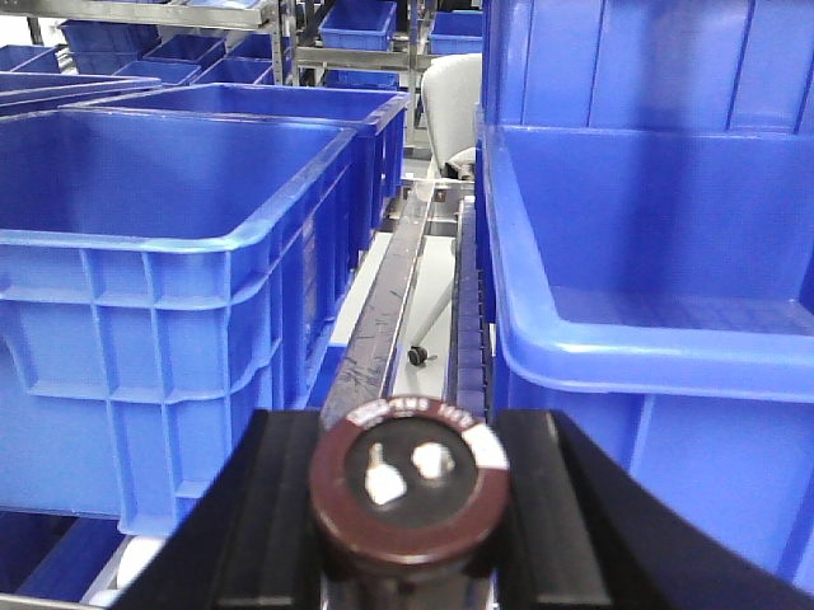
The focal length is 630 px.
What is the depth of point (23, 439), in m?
0.301
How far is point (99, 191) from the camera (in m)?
0.632
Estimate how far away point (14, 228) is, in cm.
55.2
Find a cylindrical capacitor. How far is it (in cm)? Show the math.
Location: (411, 473)
Opposite edges: (313, 503), (505, 503)
Size in the image = 505 - 313 = 192 px
Real size ~ 2.5 cm
Depth = focal length * real size / size in the image = 630 * 2.5 / 192 = 8.2 cm
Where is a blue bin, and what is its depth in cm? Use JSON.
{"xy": [173, 247], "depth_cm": 25.8}
